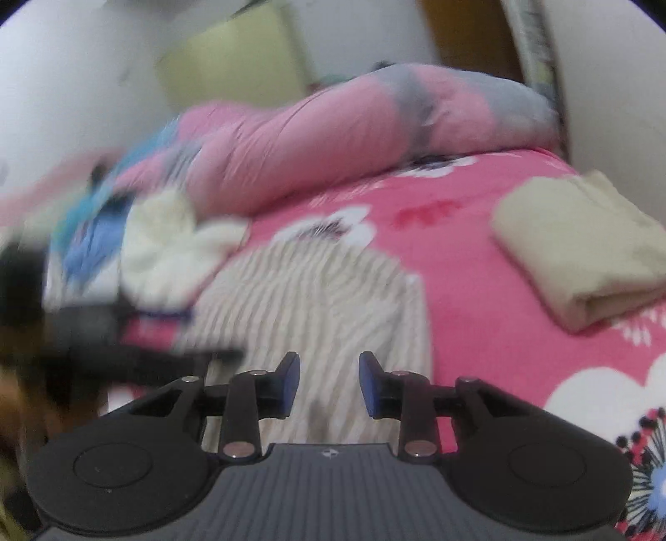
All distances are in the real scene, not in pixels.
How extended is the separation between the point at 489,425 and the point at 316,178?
73.7 centimetres

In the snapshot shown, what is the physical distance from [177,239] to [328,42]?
222.4 cm

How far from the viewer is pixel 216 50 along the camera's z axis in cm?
164.5

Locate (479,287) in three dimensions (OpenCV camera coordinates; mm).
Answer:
(161, 1, 302)

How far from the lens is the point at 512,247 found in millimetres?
310

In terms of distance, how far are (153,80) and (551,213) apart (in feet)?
8.47

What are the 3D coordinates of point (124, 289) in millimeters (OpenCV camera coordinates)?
(-417, 5, 541)

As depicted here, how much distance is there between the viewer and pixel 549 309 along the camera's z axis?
0.24m

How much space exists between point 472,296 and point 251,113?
28.91 inches

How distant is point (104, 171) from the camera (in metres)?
1.18

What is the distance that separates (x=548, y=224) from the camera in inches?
10.25

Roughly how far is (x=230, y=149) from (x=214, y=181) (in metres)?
0.09

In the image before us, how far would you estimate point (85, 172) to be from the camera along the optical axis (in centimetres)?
121.2

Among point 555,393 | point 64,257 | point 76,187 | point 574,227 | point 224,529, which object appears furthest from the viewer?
point 76,187

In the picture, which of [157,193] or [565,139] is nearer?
[157,193]

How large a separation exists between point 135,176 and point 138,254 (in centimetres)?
27.7

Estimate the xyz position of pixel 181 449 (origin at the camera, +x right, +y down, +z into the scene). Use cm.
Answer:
(-3.1, 3.4, 5.4)

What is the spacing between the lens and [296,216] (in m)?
0.67

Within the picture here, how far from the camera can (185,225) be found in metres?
0.69

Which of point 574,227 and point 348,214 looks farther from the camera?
point 348,214

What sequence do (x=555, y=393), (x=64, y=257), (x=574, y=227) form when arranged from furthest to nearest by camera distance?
(x=64, y=257)
(x=574, y=227)
(x=555, y=393)

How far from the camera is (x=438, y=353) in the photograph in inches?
9.67
